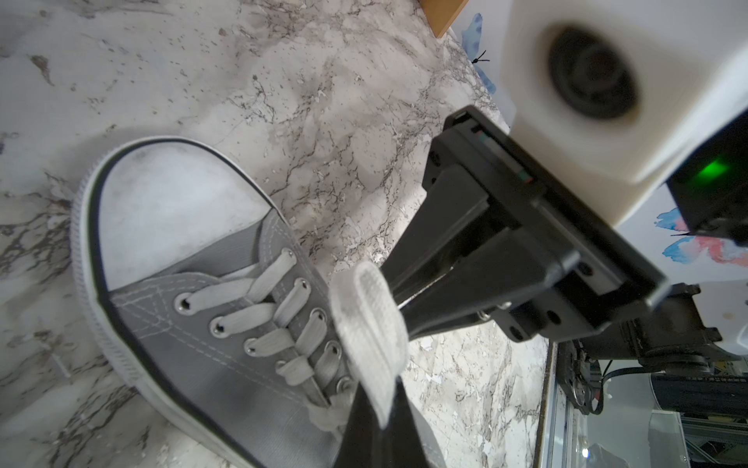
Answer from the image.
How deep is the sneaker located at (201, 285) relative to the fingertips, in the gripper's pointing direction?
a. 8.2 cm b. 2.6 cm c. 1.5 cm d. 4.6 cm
b
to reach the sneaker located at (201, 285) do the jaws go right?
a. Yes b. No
b
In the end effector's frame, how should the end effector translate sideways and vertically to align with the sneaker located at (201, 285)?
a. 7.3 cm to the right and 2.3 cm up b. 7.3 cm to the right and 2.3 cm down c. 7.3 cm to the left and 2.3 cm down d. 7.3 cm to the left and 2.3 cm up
d
